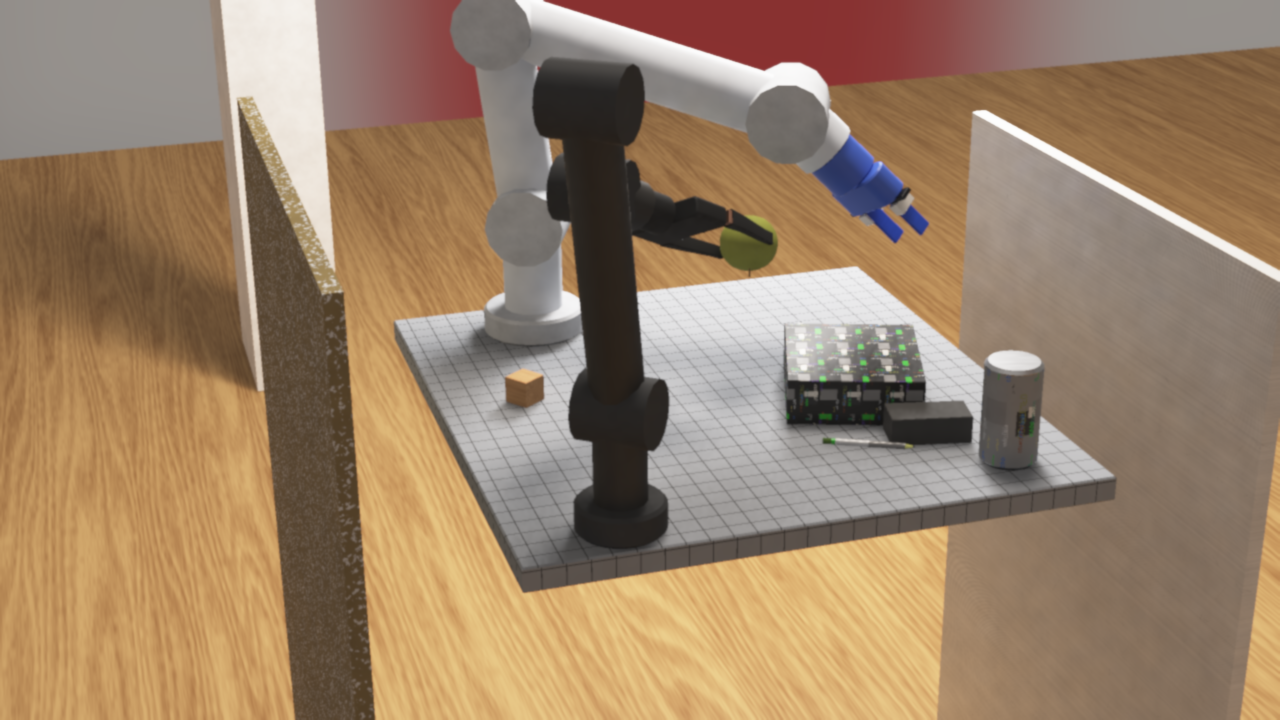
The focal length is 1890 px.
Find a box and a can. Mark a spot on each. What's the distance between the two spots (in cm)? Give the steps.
Box: pixel (928, 422), depth ~ 218.2 cm
Can: pixel (1011, 410), depth ~ 209.6 cm
Gap in the image plane ~ 8.0 cm
Depth gap = 218.2 - 209.6 = 8.6 cm
Total distance = sqrt(gap in the image plane**2 + depth gap**2) = sqrt(8.0**2 + 8.6**2) = 11.7 cm
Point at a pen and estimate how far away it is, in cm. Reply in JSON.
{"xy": [866, 443], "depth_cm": 218.6}
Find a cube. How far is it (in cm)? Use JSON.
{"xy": [524, 388], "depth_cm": 229.1}
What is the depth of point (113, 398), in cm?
441.0
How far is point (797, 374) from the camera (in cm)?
224.3
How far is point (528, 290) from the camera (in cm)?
248.1
